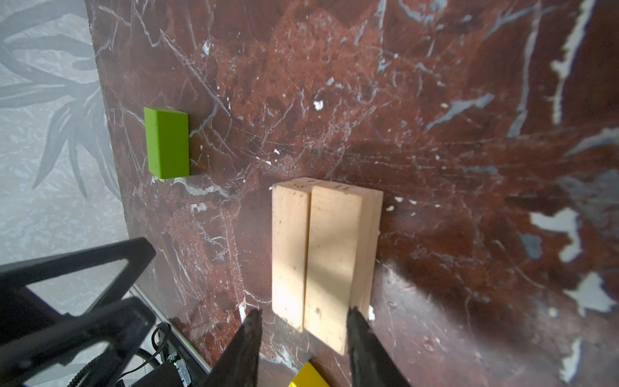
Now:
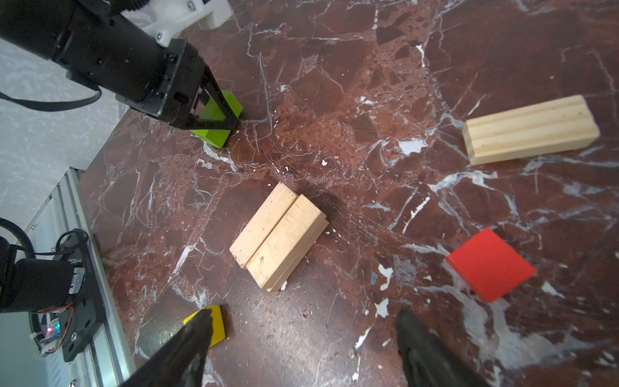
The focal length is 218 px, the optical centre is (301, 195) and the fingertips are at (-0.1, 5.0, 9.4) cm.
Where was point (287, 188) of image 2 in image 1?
[288, 188]
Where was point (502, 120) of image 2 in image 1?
out of view
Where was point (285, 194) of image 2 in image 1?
[290, 200]
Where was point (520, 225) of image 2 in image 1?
out of view
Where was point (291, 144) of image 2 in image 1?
[261, 115]
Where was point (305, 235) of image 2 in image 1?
[359, 248]
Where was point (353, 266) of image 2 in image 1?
[473, 242]
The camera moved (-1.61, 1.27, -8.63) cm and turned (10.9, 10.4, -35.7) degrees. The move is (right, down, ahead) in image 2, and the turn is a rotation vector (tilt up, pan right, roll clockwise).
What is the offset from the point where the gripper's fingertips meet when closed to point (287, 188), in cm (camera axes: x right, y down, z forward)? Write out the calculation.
In image 1: (288, 188)
Lens distortion: small
Without the rotation = (288, 188) rotated by (-10.9, -10.4, 35.7) degrees = (244, 209)
Parallax in x = 244 - 287 = -43 px
Pixels from centre = 244 - 301 = -57 px
Depth = (focal length × move right - pixels from centre × move ahead) / parallax = (218 × (-1.61) - (-57) × (-8.63)) / (-43) = (-350.98 - 491.91) / (-43) = -842.89 / (-43) = 19.6 cm
Right of the camera = (x - centre x) × depth / focal length = (287 - 301) × 19.6 / 218 = -1.3 cm
Down from the camera = (y - centre y) × depth / focal length = (188 - 195) × 19.6 / 218 = -0.6 cm
Offset = (right, down, depth) - fingertips = (-1.3, -0.6, 19.6) - (-0.1, 5.0, 9.4) = (-1.2, -5.6, 10.2) cm
Between the fingers? no
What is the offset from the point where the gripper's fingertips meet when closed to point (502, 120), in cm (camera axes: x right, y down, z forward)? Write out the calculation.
In image 1: out of view, so can't triangulate
Estimated depth ≈ 15.1 cm
Right of the camera ≈ 14.0 cm
Down from the camera ≈ -4.8 cm
Offset = (right, down, depth) - fingertips = (14.0, -4.8, 15.1) - (-0.1, 5.0, 9.4) = (14.1, -9.8, 5.7) cm
Between the fingers? no
